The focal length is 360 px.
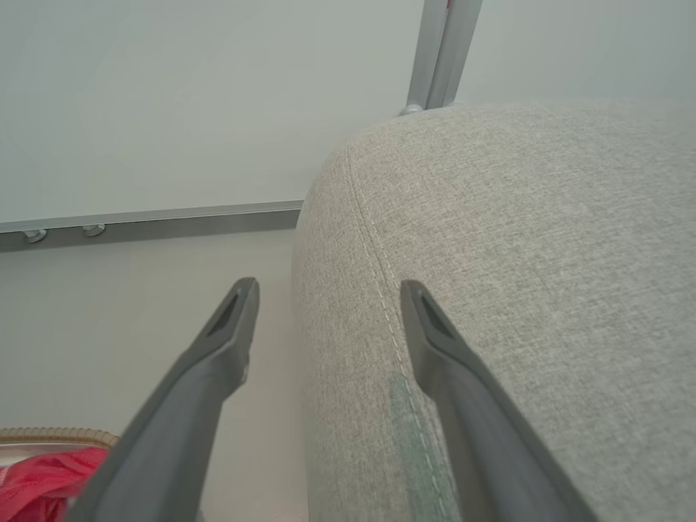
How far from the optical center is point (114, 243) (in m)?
0.612

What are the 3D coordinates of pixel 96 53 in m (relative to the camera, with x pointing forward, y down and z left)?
(0.396, -0.254, 0.306)

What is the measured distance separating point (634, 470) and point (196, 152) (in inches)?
22.05

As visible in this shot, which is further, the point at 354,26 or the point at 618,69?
the point at 618,69

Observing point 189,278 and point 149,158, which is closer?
point 149,158

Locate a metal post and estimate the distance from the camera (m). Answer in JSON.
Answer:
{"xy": [445, 51], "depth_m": 0.491}

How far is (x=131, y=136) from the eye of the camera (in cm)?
47.5

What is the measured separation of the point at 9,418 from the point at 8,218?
323mm

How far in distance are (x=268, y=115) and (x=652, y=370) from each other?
0.498 m

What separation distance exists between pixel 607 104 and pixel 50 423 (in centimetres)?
64.7

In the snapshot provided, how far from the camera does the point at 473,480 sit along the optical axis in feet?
0.206

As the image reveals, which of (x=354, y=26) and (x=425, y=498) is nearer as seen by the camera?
(x=425, y=498)

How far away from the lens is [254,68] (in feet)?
1.480

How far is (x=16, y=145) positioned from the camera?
44.4cm

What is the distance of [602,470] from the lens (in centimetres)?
10.3

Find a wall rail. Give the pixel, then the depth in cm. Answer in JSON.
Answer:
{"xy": [143, 217], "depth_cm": 57.3}

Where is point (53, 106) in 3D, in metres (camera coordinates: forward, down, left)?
(0.423, -0.204, 0.388)

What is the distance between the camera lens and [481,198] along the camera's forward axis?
18.2 centimetres

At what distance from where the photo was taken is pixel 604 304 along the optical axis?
13.5 centimetres
